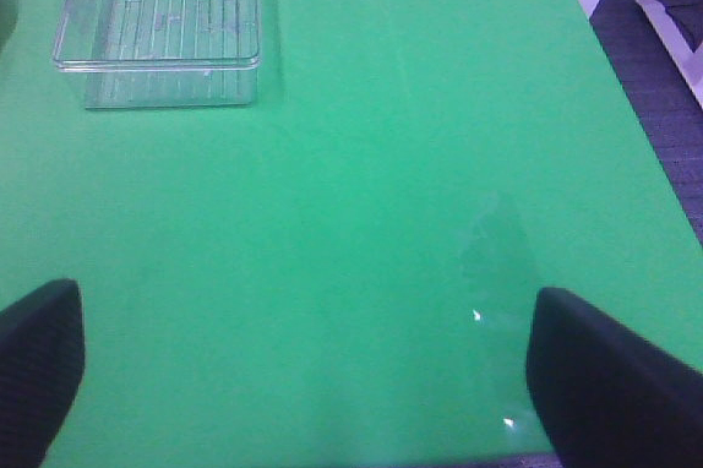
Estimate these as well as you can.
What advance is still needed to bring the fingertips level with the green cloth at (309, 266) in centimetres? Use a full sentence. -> The along-axis distance from the fingertips to the green cloth works out to 21.9 centimetres.
